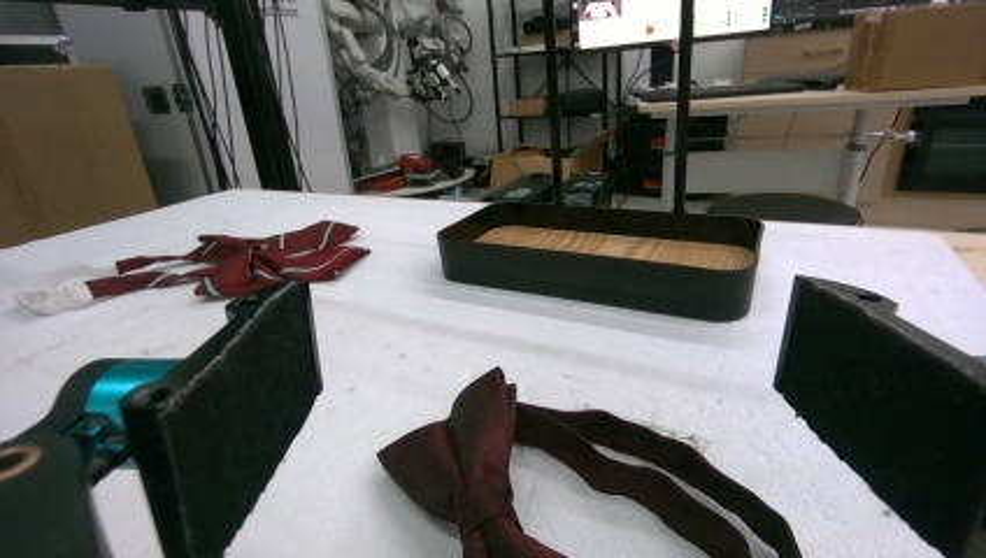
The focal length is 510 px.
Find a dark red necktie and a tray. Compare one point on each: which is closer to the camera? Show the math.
Dark red necktie: pixel (247, 263), depth ≈ 37.2 cm
Tray: pixel (659, 273), depth ≈ 26.8 cm
Compare the depths: 26.8 < 37.2
Closer to the camera: tray
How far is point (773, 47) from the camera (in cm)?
213.0
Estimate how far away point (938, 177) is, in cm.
202.0
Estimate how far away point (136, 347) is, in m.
0.291
